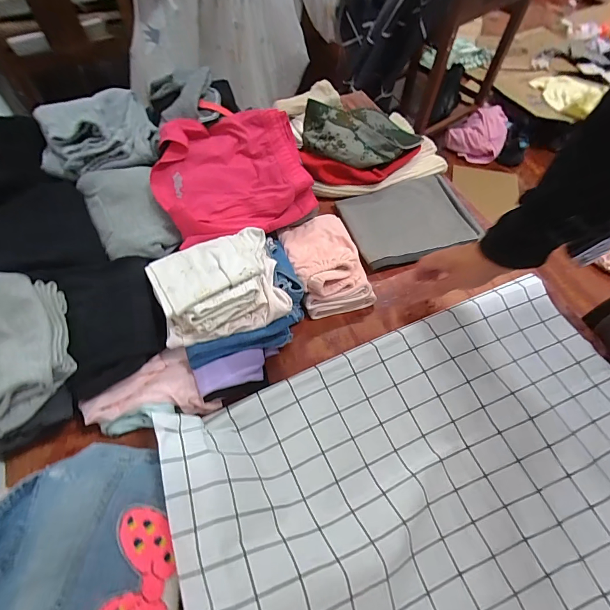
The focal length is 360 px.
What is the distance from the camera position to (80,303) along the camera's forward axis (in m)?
0.512

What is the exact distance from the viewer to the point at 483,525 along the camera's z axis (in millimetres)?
456

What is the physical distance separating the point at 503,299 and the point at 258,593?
53.8 cm

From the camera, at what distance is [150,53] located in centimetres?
105.7

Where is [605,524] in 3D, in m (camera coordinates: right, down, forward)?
(0.369, 0.271, 0.452)

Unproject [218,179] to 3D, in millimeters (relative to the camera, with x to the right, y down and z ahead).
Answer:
(-150, -216, 619)

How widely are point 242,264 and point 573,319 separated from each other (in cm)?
55.8

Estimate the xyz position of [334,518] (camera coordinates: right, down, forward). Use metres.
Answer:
(0.035, 0.258, 0.430)

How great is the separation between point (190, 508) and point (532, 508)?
422mm

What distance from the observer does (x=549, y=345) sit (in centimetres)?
58.3

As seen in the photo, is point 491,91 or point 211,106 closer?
point 211,106

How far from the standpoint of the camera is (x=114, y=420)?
483 millimetres

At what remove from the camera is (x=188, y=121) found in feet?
2.100

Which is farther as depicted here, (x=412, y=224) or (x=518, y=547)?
(x=412, y=224)

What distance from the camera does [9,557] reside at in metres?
0.355

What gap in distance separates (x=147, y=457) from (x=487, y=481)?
17.65 inches

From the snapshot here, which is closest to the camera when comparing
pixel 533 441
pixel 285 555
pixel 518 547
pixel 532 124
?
pixel 285 555

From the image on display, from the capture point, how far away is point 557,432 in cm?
50.4

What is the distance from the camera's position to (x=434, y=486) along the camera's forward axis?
47.0 cm

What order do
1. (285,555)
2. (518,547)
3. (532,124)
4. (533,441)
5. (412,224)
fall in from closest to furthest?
(285,555) < (518,547) < (533,441) < (412,224) < (532,124)

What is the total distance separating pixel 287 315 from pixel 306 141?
39.6cm

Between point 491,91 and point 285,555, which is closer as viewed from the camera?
point 285,555

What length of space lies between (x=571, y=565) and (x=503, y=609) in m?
0.100
